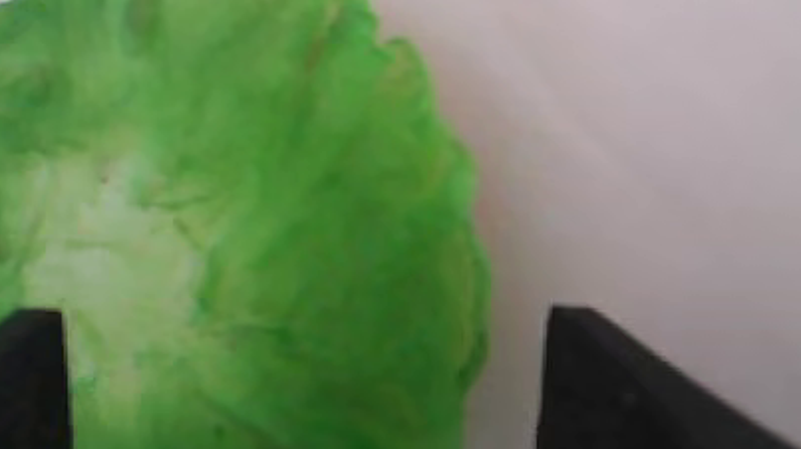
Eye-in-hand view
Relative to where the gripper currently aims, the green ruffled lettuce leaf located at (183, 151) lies 0.8 in to the left and 0.5 in up.
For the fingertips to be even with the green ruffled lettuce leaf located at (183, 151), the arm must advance 1.8 in.
